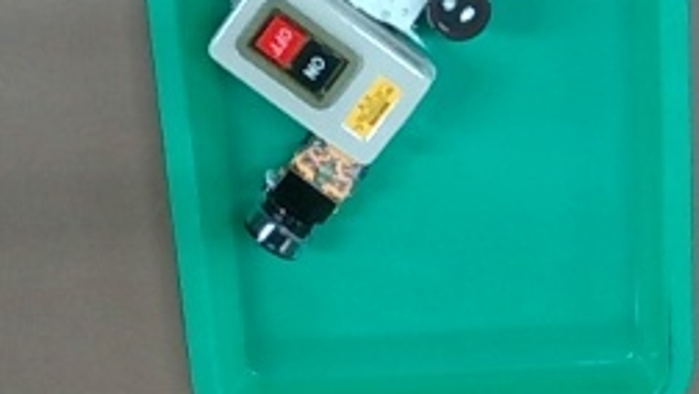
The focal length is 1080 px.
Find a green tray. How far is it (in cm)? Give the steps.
Position in the image: (497, 284)
Opposite edges: (161, 128), (688, 103)
Span in the image = sqrt((688 - 161)**2 + (128 - 103)**2) = 528 px
Physical span ~ 26.1 cm
Distance = focal length * physical span / span in the image = 1080 * 26.1 / 528 = 53.4 cm
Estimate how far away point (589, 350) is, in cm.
58.5
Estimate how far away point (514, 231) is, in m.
0.57
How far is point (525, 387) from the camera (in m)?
0.58
